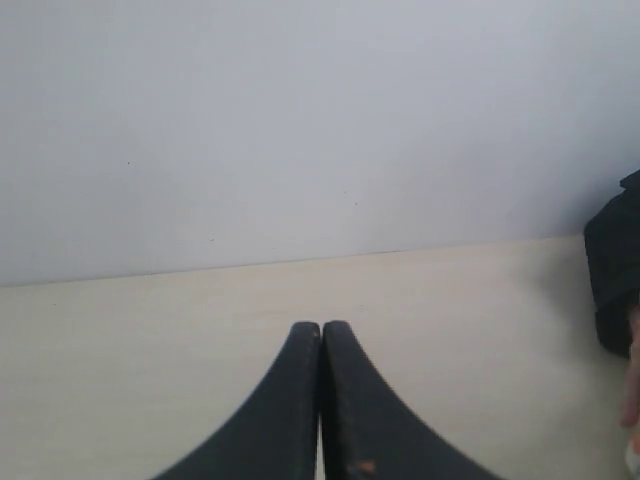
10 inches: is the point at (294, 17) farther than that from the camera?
yep
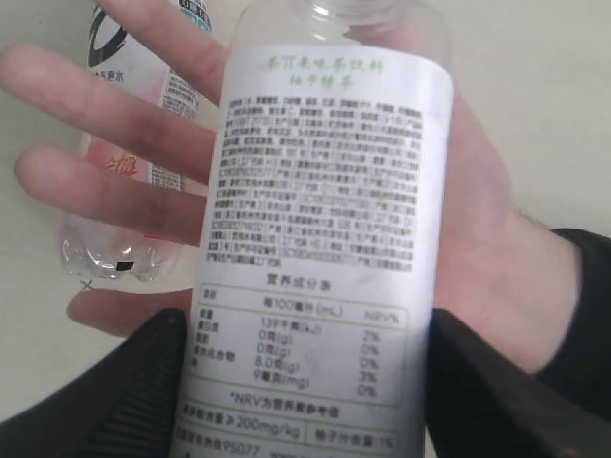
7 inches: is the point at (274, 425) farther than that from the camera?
nope
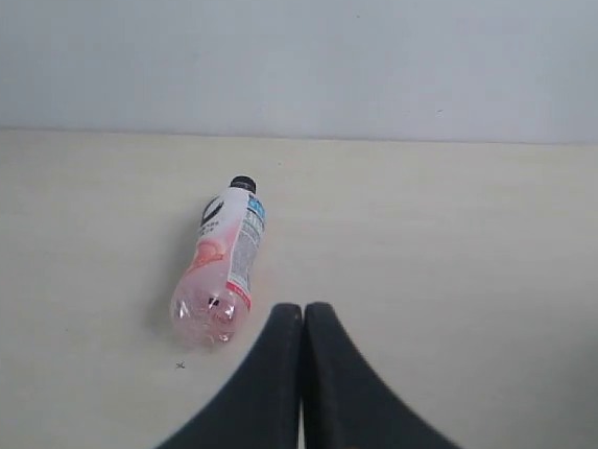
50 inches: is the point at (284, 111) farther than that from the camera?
nope
